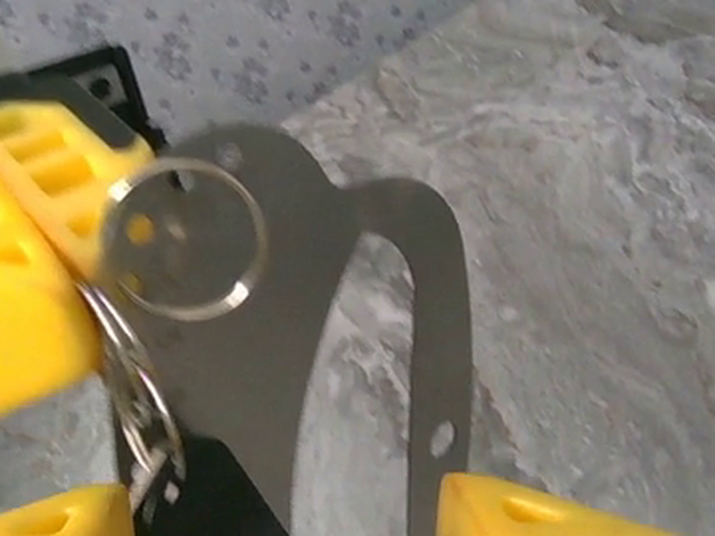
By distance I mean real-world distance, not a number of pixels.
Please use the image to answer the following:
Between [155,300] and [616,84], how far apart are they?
57.0 cm

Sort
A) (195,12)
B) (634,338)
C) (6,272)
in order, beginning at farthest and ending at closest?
1. (195,12)
2. (634,338)
3. (6,272)

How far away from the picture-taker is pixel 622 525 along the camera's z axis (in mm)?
80

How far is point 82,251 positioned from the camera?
0.11 meters

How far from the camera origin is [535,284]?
49.7 centimetres

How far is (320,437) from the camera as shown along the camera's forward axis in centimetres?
46.5

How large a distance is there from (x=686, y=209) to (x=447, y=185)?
0.551ft

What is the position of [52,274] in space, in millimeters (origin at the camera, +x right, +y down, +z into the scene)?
(-43, 1, 106)

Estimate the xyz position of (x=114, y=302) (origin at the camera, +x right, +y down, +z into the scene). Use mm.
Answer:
(-35, 5, 109)

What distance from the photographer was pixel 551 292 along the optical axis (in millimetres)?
488

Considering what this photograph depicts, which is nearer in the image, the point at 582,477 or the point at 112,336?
the point at 112,336

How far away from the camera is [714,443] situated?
1.275 ft

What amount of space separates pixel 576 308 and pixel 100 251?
1.312 ft

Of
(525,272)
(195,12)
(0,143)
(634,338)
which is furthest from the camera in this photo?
(195,12)

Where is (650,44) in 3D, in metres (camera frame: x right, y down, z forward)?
(0.234, -0.181, 0.639)

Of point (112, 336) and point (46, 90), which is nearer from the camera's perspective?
point (112, 336)

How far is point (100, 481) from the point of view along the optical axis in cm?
50.0

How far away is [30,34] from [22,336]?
2.090 ft

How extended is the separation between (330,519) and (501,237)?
222mm

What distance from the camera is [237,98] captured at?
78.2cm

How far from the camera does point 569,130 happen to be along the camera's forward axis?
0.59 metres

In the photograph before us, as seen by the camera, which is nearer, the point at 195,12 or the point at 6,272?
the point at 6,272
